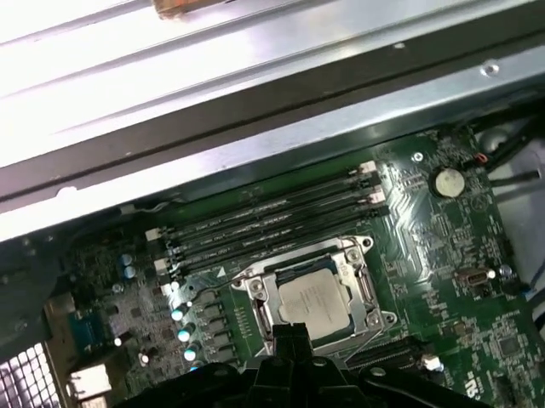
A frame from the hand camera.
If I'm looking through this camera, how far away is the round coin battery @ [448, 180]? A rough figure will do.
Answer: It's roughly 229mm from the lens.
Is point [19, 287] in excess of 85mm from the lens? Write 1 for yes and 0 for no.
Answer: 1
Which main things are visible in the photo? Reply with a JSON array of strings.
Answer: ["green circuit board", "processor in socket", "memory slots", "coin battery", "capacitors", "long shiny rail", "cables", "black gripper"]
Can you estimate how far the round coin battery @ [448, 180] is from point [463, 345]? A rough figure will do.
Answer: It's about 116mm.
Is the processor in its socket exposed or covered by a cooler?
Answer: The processor is exposed.
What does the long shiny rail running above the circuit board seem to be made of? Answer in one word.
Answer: Metal
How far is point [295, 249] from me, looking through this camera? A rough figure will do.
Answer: It's about 234mm away.
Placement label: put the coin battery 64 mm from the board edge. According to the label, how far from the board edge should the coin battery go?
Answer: The label says it should go 64 mm from the board edge.
